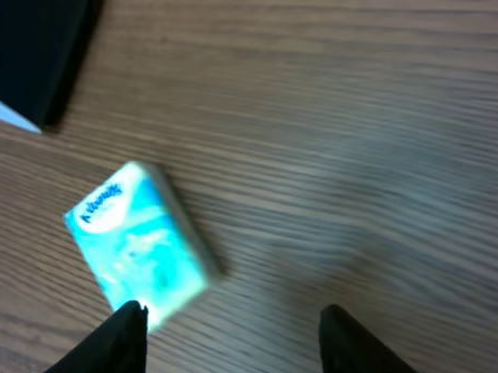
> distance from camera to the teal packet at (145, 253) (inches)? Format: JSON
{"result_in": 6.6}
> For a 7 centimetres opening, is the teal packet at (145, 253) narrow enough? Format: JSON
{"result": true}
